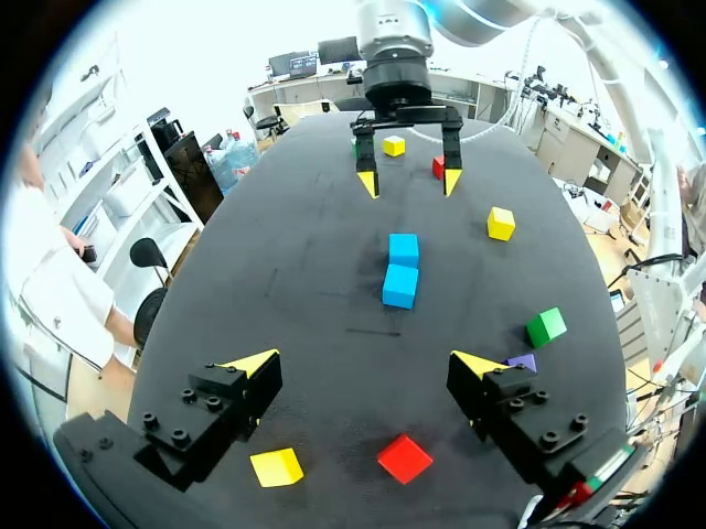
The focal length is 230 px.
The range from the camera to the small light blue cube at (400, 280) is 0.216 meters.
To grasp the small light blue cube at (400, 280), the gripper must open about 0.029 meters.
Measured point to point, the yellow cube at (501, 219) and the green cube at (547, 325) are 0.145 meters apart.
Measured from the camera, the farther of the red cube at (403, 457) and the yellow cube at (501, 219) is the yellow cube.
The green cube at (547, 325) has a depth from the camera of 0.172 meters.
